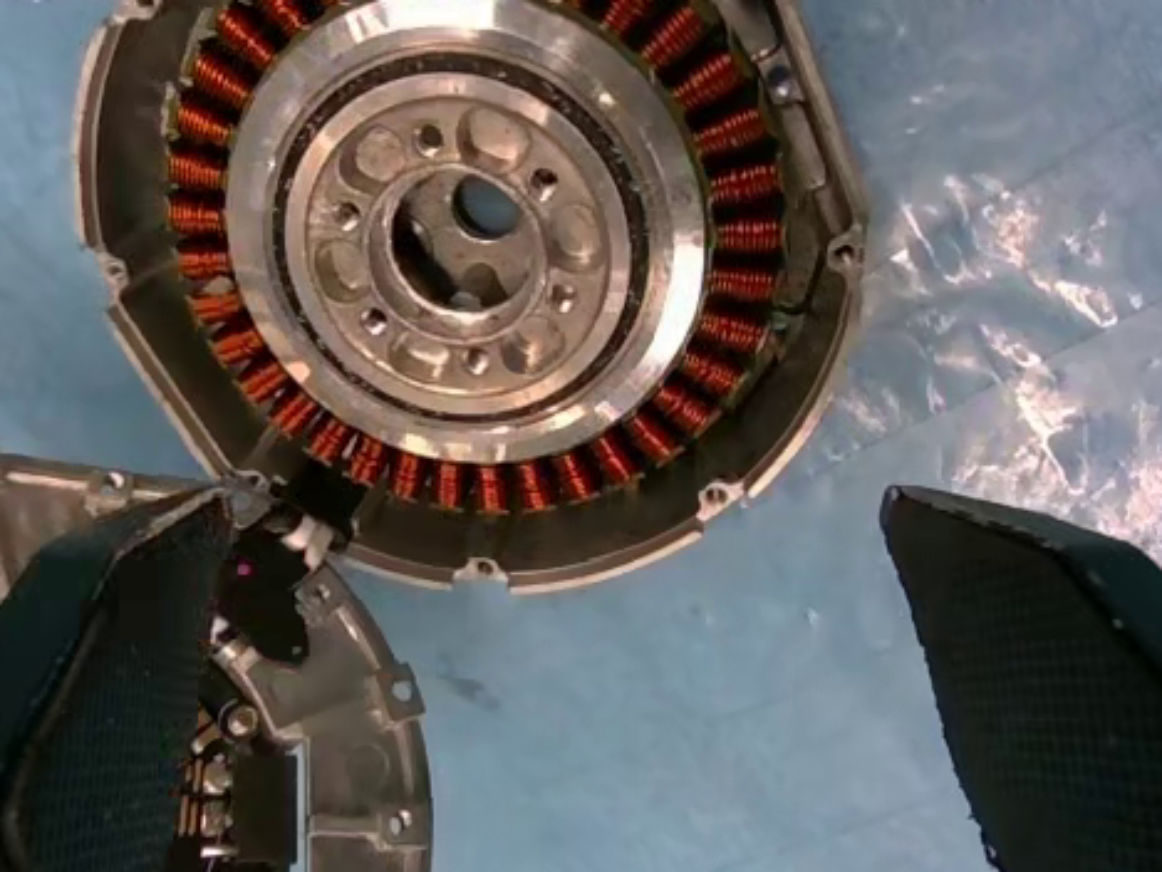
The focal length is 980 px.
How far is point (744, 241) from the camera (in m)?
0.114
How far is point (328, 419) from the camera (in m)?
0.137
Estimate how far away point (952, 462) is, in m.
0.146
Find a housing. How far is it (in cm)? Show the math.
Pixel: (469, 214)
Edges: (79, 215), (862, 221)
Span in the image = sqrt((862 - 79)**2 + (221 - 215)**2) = 783 px
True span ~ 9.4 cm
Distance = focal length * true span / span in the image = 980 * 9.4 / 783 = 11.8 cm
